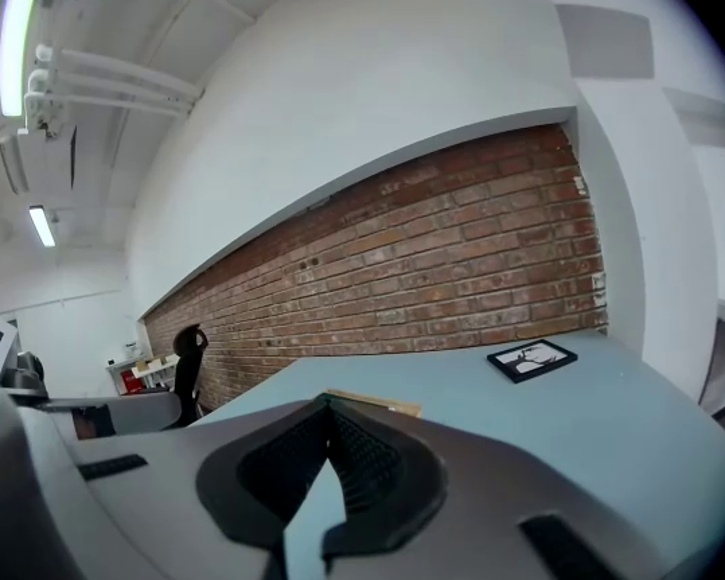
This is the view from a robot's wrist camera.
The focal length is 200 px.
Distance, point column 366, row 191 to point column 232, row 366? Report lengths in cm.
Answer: Around 149.7cm, point to point.
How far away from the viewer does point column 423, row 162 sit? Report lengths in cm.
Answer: Point column 423, row 162 sits about 66.9cm away.
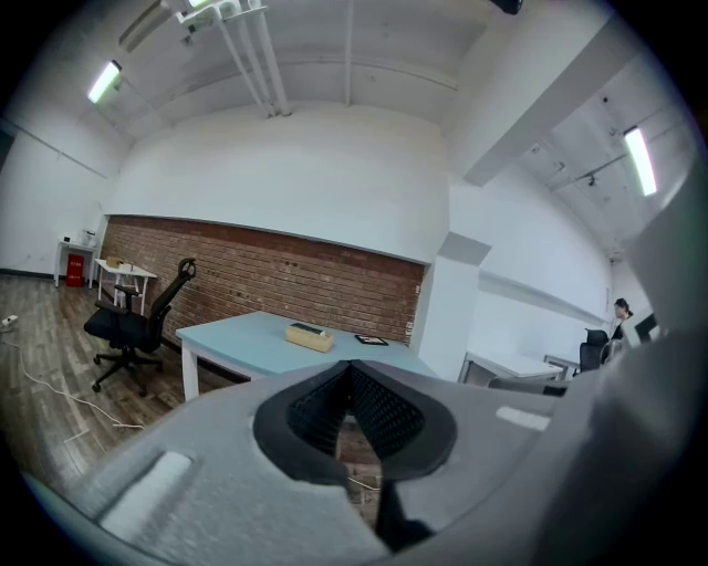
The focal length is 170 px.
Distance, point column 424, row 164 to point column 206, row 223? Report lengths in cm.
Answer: Around 223.3cm, point to point.
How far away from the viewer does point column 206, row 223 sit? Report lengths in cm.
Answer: Point column 206, row 223 sits about 133.8cm away.
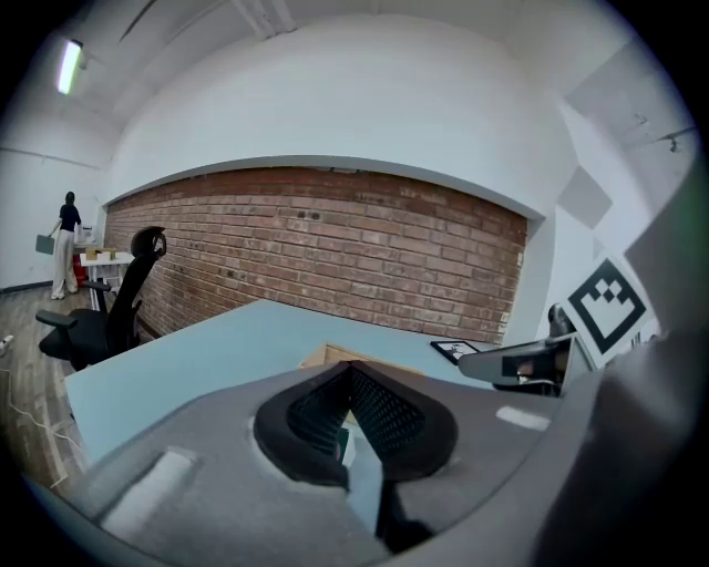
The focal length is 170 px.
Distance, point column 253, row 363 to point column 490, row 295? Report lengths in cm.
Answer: Around 99.4cm, point to point.
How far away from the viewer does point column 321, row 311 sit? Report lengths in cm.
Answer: Point column 321, row 311 sits about 78.4cm away.
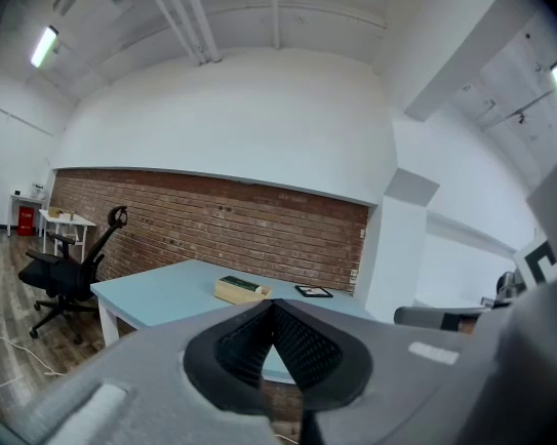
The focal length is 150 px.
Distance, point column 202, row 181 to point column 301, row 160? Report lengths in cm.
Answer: Around 81.1cm, point to point.
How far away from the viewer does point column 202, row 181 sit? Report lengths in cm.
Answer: Point column 202, row 181 sits about 119.7cm away.
